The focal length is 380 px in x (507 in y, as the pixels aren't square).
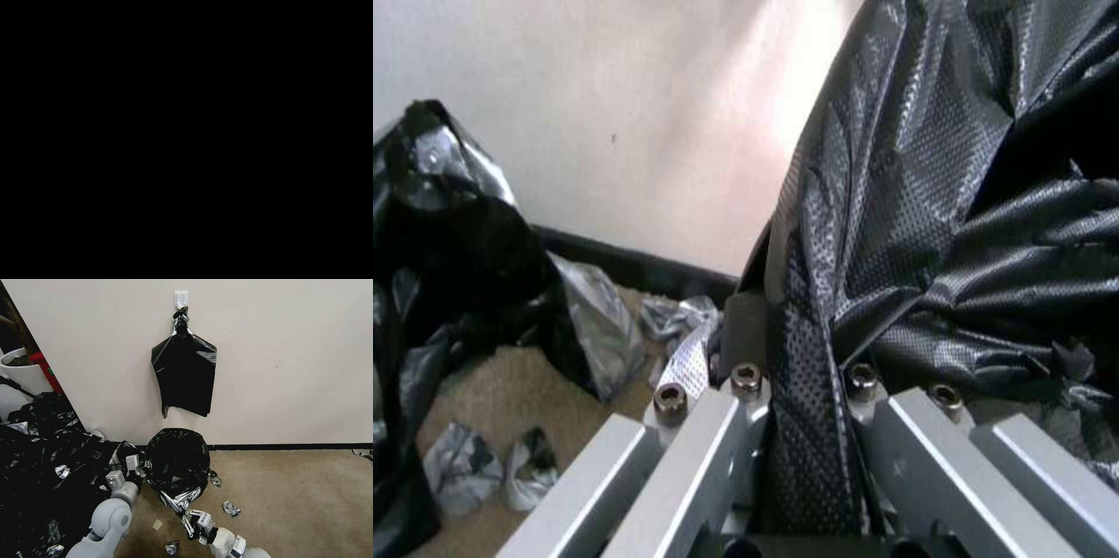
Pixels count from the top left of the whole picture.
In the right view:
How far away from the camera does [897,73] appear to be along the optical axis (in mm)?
117

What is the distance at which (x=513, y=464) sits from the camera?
36.0cm

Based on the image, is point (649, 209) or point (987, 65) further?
point (649, 209)

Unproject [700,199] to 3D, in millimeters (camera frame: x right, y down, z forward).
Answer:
(-54, -71, 446)

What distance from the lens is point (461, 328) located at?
361 mm

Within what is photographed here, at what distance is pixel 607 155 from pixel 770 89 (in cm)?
17.9

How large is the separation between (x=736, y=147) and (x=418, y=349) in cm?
32.8

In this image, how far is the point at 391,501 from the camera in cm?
30.7

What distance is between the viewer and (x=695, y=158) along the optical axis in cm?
41.5

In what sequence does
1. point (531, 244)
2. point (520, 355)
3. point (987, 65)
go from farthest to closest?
point (520, 355) → point (531, 244) → point (987, 65)

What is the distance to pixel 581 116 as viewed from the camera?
378 mm

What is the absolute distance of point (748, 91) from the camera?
374 mm

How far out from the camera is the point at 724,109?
38.3cm

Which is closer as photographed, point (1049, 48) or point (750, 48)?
point (1049, 48)

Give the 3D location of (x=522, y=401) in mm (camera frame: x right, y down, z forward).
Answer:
(-232, 95, 392)

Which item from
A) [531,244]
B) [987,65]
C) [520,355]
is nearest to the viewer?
[987,65]

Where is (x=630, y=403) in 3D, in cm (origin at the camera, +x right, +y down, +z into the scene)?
(-13.3, 10.7, 43.6)

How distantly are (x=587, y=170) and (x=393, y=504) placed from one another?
0.276 meters

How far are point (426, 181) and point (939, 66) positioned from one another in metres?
0.314

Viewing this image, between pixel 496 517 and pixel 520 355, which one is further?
pixel 520 355

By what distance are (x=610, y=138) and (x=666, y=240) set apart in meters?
0.120

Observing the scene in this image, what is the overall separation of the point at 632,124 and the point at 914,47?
32.5 cm

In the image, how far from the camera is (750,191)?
1.455 ft
